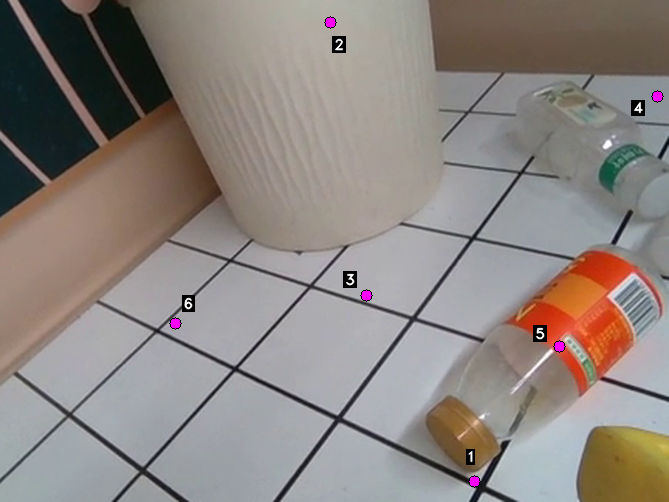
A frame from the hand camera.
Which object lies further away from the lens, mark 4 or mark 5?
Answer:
mark 4
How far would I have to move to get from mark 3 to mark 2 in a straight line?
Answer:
approx. 8.3 inches
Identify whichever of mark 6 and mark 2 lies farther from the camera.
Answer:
mark 6
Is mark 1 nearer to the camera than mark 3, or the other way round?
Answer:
mark 1
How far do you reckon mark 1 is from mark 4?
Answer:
approx. 17.7 inches
